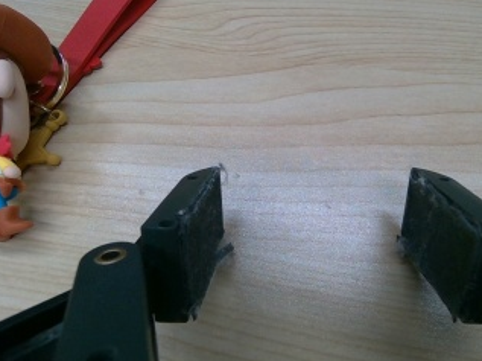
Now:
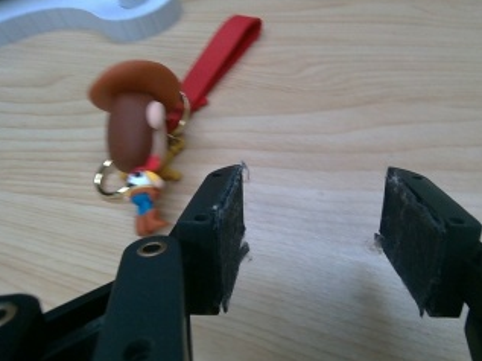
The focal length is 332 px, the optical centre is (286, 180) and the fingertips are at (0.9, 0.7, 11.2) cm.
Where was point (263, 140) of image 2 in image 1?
[170, 112]
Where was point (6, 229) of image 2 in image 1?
out of view
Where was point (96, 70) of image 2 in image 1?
out of view
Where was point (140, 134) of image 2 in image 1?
out of view
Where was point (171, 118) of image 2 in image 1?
[46, 84]
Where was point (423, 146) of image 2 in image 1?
[360, 116]
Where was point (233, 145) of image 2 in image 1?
[131, 118]
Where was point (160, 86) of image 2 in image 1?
[14, 39]
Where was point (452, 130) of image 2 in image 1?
[393, 96]
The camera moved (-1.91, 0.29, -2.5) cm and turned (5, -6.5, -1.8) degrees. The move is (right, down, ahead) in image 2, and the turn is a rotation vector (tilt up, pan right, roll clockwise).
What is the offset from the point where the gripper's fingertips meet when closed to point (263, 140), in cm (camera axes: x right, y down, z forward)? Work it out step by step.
In image 1: (170, 112)
Lens distortion: small
With the camera's turn undone = (170, 112) rotated by (-5, 6.5, 1.8) degrees = (214, 141)
Disparity in x = 214 − 263 = -49 px
Pixels from centre = 214 − 286 = -72 px
Depth = (focal length × move right − pixels from centre × move ahead) ÷ disparity = (332 × (-1.91) − (-72) × (-2.5)) ÷ (-49) = (-634.12 − 180) ÷ (-49) = -814.12 ÷ (-49) = 16.6 cm
Right of the camera = (x − centre x) × depth ÷ focal length = (263 − 286) × 16.6 ÷ 332 = -1.2 cm
Down from the camera = (y − centre y) × depth ÷ focal length = (140 − 180) × 16.6 ÷ 332 = -2.0 cm
Offset = (right, down, depth) − fingertips = (-1.2, -2.0, 16.6) − (0.9, 0.7, 11.2) = (-2.1, -2.7, 5.4) cm
Between the fingers? no
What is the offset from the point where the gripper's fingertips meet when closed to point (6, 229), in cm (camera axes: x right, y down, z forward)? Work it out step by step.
In image 1: out of view, so can't triangulate
Estimated depth ≈ 14.6 cm
Right of the camera ≈ -12.5 cm
Down from the camera ≈ 2.2 cm
Offset = (right, down, depth) − fingertips = (-12.5, 2.2, 14.6) − (0.9, 0.7, 11.2) = (-13.4, 1.5, 3.4) cm
Between the fingers? no
